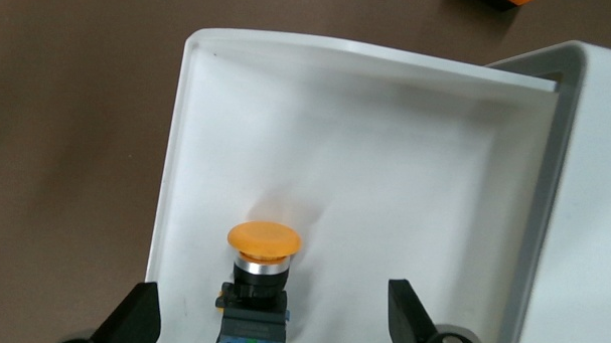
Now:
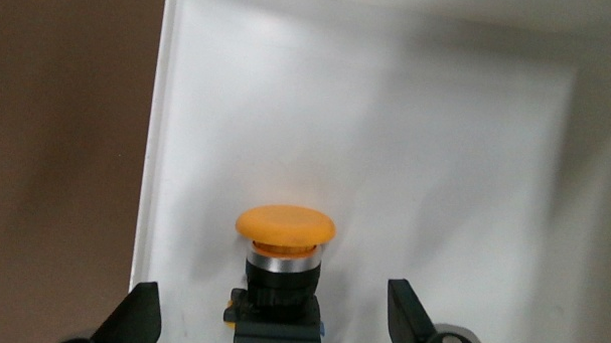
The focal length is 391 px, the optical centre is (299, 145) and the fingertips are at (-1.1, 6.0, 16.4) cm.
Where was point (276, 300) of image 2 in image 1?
[253, 294]
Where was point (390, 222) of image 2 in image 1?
[345, 238]
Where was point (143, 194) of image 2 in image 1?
[159, 208]
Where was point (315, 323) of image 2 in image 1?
[282, 311]
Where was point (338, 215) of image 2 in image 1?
[305, 231]
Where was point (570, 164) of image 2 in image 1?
[486, 199]
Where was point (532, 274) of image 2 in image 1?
[453, 282]
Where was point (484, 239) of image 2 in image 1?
[418, 254]
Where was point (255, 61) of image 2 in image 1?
[249, 111]
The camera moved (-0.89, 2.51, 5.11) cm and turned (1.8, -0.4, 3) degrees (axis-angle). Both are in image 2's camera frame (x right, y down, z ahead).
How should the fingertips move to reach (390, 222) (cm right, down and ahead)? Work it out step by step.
Match in image 1: (345, 238)
Lens distortion: small
With the camera's turn undone = (345, 238) rotated by (-1.8, 0.4, -3) degrees = (353, 249)
Parallax in x = 353 - 390 = -37 px
Pixels from centre = 353 - 299 = 54 px
Depth = (focal length · move right - pixels from centre · move ahead) / parallax = (391 · (-0.89) - 54 · 5.11) / (-37) = (-347.99 - 275.94) / (-37) = -623.93 / (-37) = 16.9 cm
Right of the camera = (x - centre x) · depth / focal length = (390 - 299) · 16.9 / 391 = 3.9 cm
Down from the camera = (y - centre y) · depth / focal length = (222 - 145) · 16.9 / 391 = 3.3 cm
From the fingertips = (right, down, depth) - fingertips = (3.9, 3.3, 16.9) - (-1.1, 6.0, 16.4) = (5.0, -2.7, 0.5) cm
Would the fingertips close on that exact spot? no
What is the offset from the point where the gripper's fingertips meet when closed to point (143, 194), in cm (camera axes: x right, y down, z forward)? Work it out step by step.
Match in image 1: (159, 208)
Lens distortion: small
With the camera's turn undone = (159, 208) rotated by (-1.8, 0.4, -3) degrees = (165, 228)
Parallax in y = 228 - 194 = 34 px
Pixels from centre = 228 - 145 = 83 px
Depth = (focal length · move down - pixels from centre · move ahead) / parallax = (391 · 2.51 - 83 · 5.11) / 34 = (981.41 - 424.13) / 34 = 557.28 / 34 = 16.4 cm
Right of the camera = (x - centre x) · depth / focal length = (143 - 299) · 16.4 / 391 = -6.5 cm
Down from the camera = (y - centre y) · depth / focal length = (194 - 145) · 16.4 / 391 = 2.1 cm
From the fingertips = (right, down, depth) - fingertips = (-6.5, 2.1, 16.4) - (-1.1, 6.0, 16.4) = (-5.4, -3.9, 0.0) cm
Would the fingertips close on that exact spot? no
